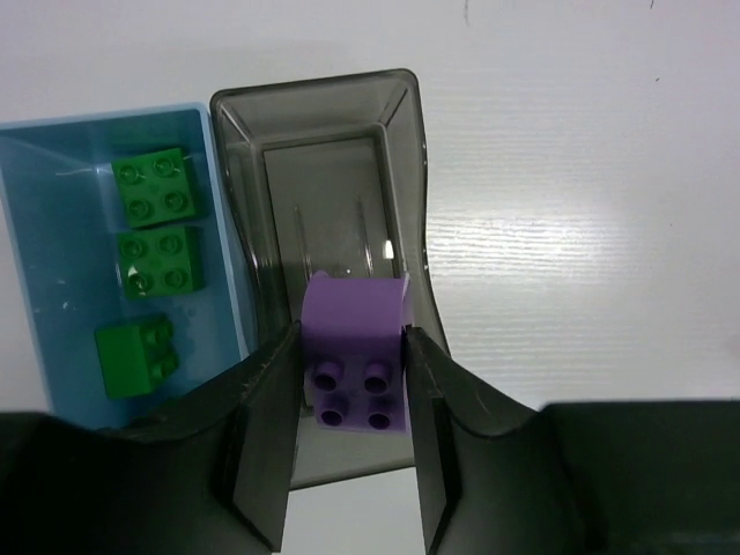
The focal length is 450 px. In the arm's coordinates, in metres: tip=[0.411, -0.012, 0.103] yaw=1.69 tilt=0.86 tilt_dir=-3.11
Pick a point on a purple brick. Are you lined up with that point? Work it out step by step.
Purple brick: pixel (354, 359)
Going straight down, the gripper lands at: (353, 334)
Gap right in the picture ~ -0.001 m
Gap up in the picture ~ -0.005 m
Picture right, in the arm's axes = (cos(yaw), sin(yaw)) = (cos(1.69), sin(1.69)) = (-0.119, 0.993)
Picture up, in the arm's axes = (-sin(yaw), cos(yaw)) = (-0.993, -0.119)
Move = gap right * picture right + gap up * picture up = -0.001 * (-0.119, 0.993) + (-0.005) * (-0.993, -0.119) = (0.005, 0.000) m
Goal = tip + move = (0.411, -0.012) + (0.005, 0.000) = (0.416, -0.012) m
Length of the move = sqrt(0.005**2 + 0.000**2) = 0.005 m
Lined up (within 0.02 m)? 0.005 < 0.02, so yes
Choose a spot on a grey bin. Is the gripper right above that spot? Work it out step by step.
Grey bin: pixel (330, 185)
Going straight down, the gripper lands at: (353, 334)
Gap right in the picture ~ -0.006 m
Gap up in the picture ~ 0.065 m
Picture right, in the arm's axes = (cos(yaw), sin(yaw)) = (cos(1.69), sin(1.69)) = (-0.119, 0.993)
Picture up, in the arm's axes = (-sin(yaw), cos(yaw)) = (-0.993, -0.119)
Move = gap right * picture right + gap up * picture up = -0.006 * (-0.119, 0.993) + 0.065 * (-0.993, -0.119) = (-0.064, -0.014) m
Goal = tip + move = (0.411, -0.012) + (-0.064, -0.014) = (0.347, -0.026) m
Length of the move = sqrt((-0.064)**2 + (-0.014)**2) = 0.066 m
Lined up (within 0.02 m)? 0.066 >= 0.02, so no
